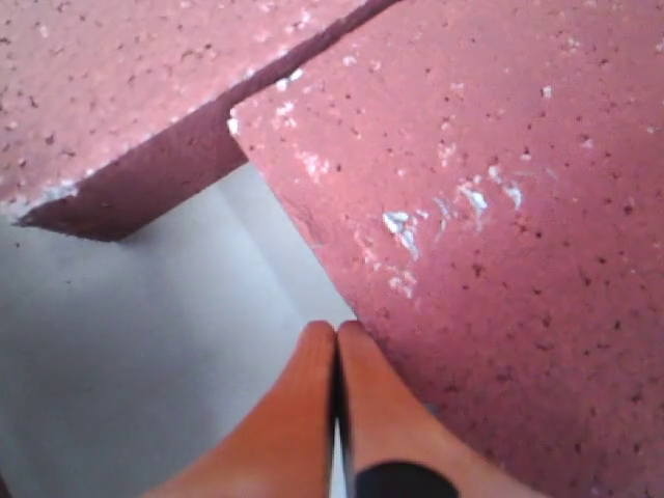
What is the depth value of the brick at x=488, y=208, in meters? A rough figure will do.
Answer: Estimated at 0.11 m.
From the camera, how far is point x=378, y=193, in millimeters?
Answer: Looks like 113 mm.
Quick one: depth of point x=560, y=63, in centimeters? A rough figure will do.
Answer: Somewhere near 12 cm.
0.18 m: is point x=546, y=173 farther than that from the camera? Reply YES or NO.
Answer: NO
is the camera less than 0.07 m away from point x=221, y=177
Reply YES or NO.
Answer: NO
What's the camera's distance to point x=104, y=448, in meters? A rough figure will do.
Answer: Around 0.15 m.
